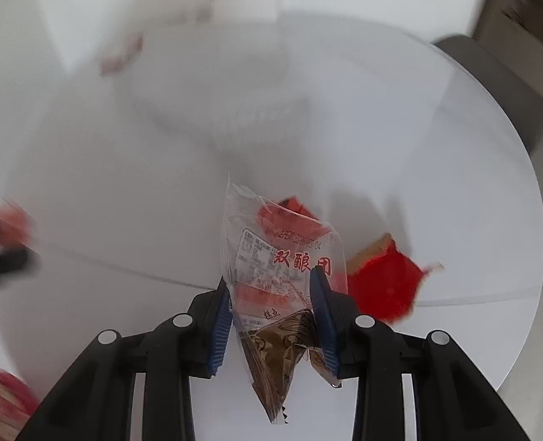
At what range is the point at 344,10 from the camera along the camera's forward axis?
0.559 meters

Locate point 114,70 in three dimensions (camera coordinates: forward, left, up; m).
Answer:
(0.471, 0.397, 0.371)

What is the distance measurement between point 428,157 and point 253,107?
0.273m

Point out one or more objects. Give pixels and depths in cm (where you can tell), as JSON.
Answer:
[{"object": "clear snack wrapper", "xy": [274, 273]}, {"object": "red wrapper", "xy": [385, 281], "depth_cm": 18.7}]

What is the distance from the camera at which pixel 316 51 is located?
17.92 inches

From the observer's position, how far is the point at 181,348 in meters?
0.071

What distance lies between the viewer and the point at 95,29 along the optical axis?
589 millimetres

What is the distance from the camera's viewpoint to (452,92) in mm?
406

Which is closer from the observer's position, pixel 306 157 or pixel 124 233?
pixel 124 233

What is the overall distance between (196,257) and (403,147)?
31.1 cm

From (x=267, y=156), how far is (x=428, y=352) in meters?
0.285

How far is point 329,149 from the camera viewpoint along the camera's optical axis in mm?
318

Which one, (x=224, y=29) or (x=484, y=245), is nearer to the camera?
(x=484, y=245)

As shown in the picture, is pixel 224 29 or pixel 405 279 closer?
pixel 405 279

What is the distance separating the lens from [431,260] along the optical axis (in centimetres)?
24.5

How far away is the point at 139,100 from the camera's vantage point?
0.392 meters

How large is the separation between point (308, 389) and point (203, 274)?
15.1 centimetres

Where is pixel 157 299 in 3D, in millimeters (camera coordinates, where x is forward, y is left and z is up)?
(234, 116, -82)
